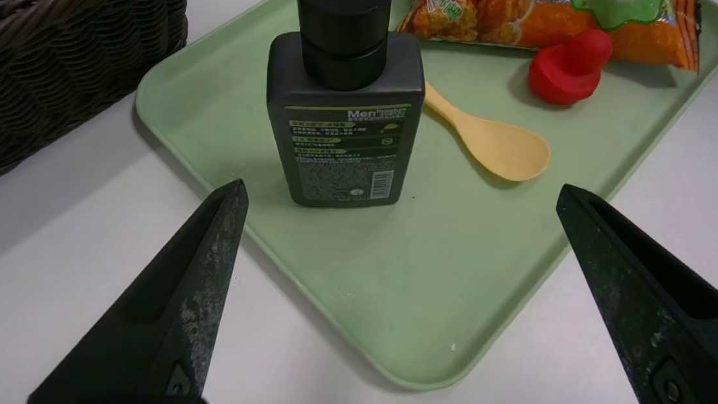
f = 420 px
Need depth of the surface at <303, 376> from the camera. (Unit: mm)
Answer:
212 mm
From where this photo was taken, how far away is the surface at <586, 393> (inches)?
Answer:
8.2 in
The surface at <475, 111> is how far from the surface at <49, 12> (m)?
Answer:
0.235 m
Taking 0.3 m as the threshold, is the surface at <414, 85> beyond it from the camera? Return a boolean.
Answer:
false
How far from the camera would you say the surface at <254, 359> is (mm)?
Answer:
215 mm
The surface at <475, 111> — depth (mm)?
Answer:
282 mm
